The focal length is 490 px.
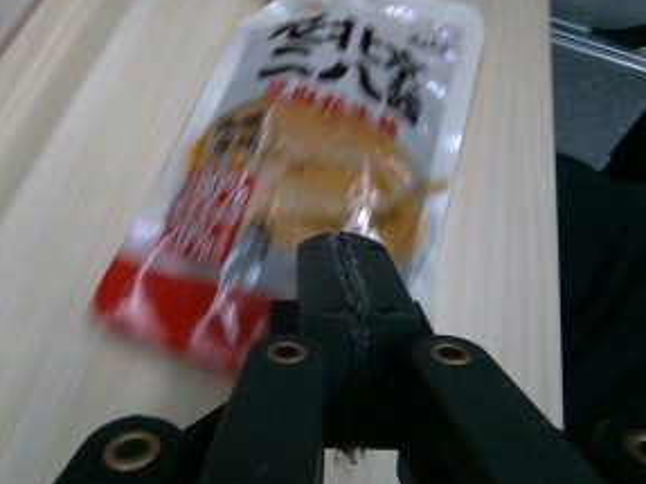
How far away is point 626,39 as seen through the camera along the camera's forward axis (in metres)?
1.111

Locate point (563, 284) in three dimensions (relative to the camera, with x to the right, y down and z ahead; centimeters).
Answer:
(11.9, 2.1, 24.9)

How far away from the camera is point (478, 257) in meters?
0.167

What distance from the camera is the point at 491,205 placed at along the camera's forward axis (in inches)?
6.97

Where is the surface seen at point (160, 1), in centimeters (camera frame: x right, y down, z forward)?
(-6.4, -9.5, 18.9)

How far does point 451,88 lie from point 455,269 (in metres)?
0.070

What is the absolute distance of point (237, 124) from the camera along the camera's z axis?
5.99 inches

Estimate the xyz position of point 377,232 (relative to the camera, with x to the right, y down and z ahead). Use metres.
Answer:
(0.016, -0.003, 0.144)

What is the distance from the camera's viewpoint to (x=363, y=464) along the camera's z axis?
13.2 centimetres

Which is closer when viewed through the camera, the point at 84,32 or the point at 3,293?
the point at 3,293

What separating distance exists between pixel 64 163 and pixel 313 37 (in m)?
0.094

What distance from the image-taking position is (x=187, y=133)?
0.528 ft

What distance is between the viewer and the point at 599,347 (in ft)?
0.767

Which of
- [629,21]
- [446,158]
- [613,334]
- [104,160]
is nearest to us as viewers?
[104,160]

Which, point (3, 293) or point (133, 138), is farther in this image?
point (133, 138)

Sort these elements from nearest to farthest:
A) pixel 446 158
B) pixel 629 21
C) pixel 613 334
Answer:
pixel 446 158
pixel 613 334
pixel 629 21

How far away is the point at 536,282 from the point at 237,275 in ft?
0.334

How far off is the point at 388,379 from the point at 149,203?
0.346 ft

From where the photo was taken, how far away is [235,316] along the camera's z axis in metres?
0.127

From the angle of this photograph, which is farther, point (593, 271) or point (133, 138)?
point (593, 271)

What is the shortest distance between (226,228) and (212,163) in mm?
24

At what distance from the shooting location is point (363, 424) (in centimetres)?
7.4
